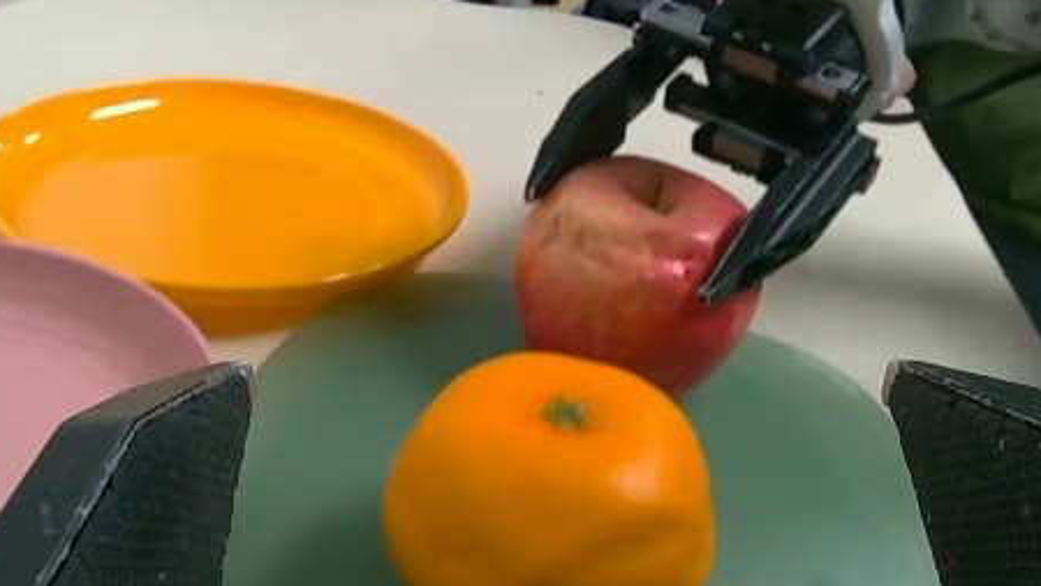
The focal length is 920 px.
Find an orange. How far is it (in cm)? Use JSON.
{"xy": [547, 489], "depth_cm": 18.2}
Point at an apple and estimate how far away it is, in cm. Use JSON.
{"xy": [618, 246], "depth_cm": 26.3}
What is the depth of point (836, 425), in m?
0.292
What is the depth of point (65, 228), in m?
0.344
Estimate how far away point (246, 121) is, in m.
0.455
